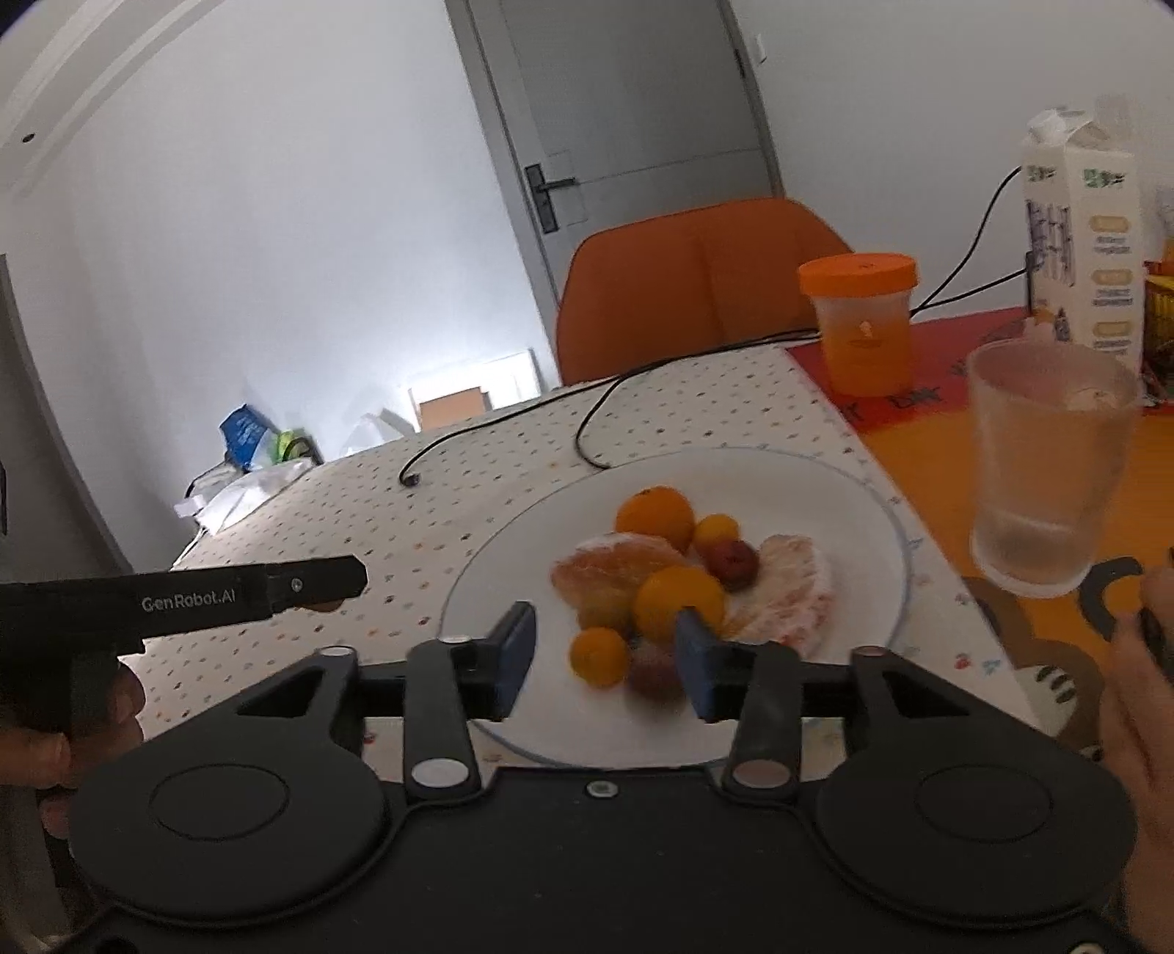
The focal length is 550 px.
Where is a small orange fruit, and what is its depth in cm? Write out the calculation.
Location: (600, 655)
Edges: (569, 658), (631, 658)
Span in pixels = 631 - 569 = 62 px
True span ~ 2.6 cm
Depth = focal length * true span / span in pixels = 550 * 2.6 / 62 = 23.1 cm
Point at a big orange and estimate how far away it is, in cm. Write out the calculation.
Location: (655, 518)
Edges: (623, 503), (696, 525)
Span in pixels = sqrt((696 - 623)**2 + (525 - 503)**2) = 76 px
True span ~ 4.0 cm
Depth = focal length * true span / span in pixels = 550 * 4.0 / 76 = 28.9 cm
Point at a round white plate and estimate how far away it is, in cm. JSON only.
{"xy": [844, 514], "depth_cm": 24.1}
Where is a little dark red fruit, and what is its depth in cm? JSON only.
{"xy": [734, 562], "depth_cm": 24.7}
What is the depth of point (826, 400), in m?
0.419
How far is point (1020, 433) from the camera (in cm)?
16.8
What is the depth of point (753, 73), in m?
1.354
